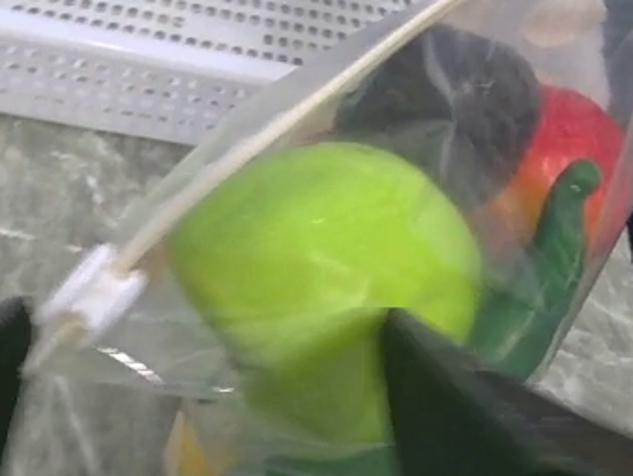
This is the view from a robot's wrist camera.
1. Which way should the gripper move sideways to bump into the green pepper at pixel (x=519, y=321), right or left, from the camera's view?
right
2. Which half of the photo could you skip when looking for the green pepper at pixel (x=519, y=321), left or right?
left
